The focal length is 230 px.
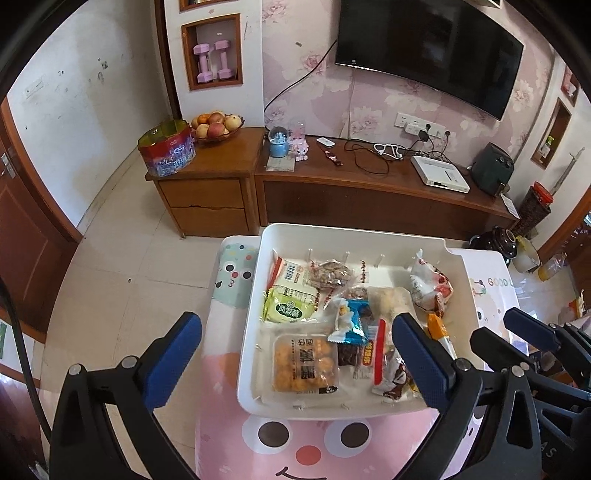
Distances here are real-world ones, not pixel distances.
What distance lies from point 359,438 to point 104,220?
6.435 feet

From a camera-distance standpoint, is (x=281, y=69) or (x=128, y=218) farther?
(x=128, y=218)

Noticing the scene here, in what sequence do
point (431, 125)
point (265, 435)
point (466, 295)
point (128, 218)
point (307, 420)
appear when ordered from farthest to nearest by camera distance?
point (128, 218)
point (431, 125)
point (466, 295)
point (265, 435)
point (307, 420)

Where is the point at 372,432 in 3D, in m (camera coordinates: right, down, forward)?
(0.110, 0.256, 0.228)

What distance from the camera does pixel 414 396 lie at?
9.65 inches

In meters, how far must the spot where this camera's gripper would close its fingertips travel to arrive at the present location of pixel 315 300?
0.205

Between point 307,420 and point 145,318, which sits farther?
point 145,318

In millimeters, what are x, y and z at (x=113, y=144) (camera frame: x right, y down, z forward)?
(-1639, -963, 1400)

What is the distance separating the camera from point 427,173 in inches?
39.29

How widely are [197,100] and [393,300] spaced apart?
1.217 metres

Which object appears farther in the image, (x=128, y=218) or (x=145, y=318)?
(x=128, y=218)

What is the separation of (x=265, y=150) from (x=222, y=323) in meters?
0.964

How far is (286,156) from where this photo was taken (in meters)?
1.057

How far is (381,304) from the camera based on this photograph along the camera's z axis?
0.275 metres

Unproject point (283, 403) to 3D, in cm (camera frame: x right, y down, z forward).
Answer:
(-1.3, 18.6, 22.9)

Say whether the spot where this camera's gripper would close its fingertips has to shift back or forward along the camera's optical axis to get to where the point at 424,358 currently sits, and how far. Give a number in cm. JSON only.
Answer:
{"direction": "back", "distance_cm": 5.9}

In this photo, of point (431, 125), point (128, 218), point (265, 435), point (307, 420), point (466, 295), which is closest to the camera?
point (307, 420)

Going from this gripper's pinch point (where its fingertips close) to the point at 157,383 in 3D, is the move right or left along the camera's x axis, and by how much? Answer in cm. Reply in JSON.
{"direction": "left", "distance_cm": 5.1}

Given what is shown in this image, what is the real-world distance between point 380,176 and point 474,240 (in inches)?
32.11

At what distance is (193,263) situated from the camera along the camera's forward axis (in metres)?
1.121

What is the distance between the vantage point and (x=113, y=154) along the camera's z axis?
144.3cm

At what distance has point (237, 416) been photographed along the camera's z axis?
24.2cm

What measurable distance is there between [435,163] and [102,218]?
2.372 metres

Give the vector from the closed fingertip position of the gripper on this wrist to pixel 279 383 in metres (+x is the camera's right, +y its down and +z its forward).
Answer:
(-0.018, 0.126, 0.111)

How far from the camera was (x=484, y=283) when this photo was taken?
36.0cm

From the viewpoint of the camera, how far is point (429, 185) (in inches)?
39.05

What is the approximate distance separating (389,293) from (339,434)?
20.9cm
